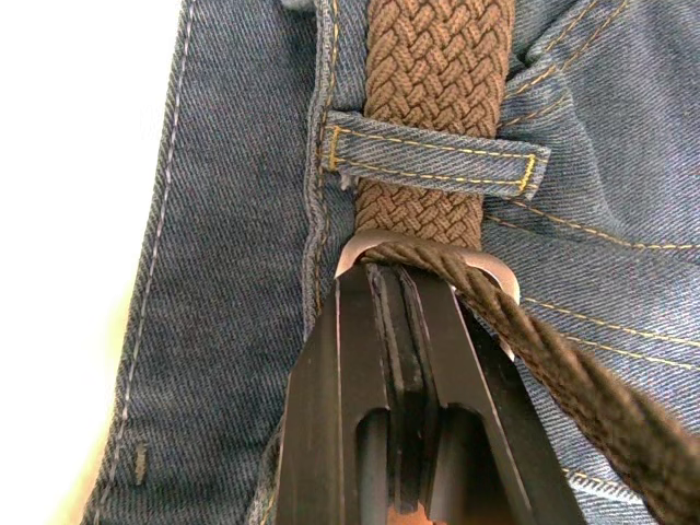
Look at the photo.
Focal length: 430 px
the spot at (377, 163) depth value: 9.0 cm
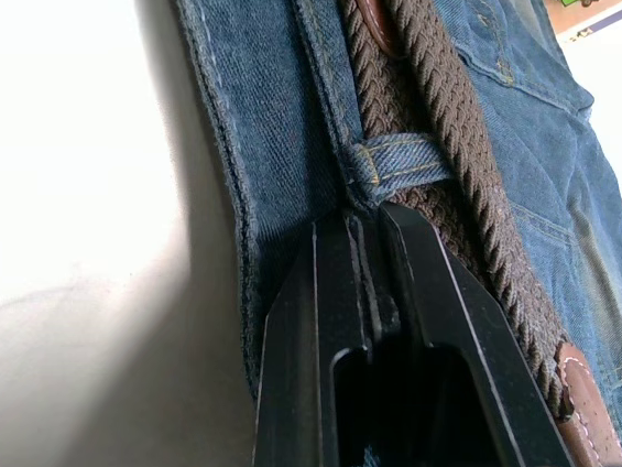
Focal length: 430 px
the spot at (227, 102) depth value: 9.1 cm
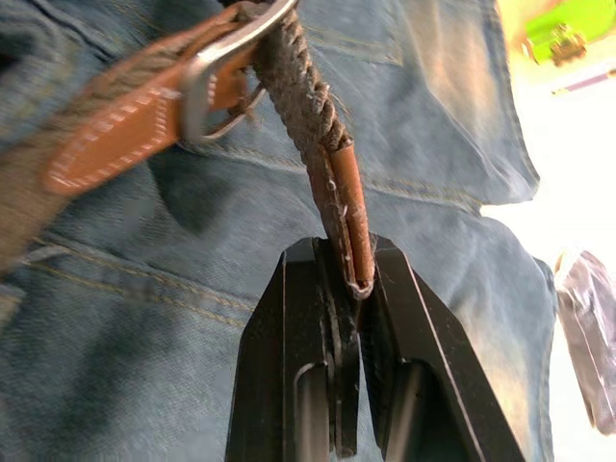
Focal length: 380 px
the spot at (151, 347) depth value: 11.7 cm
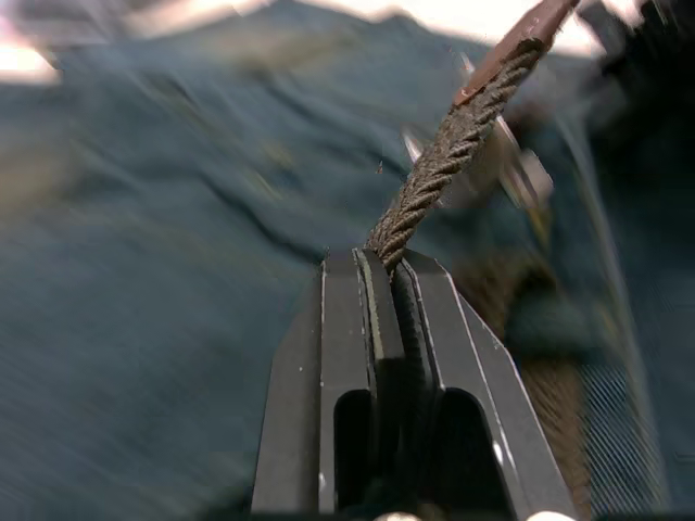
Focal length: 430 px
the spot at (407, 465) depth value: 6.5 cm
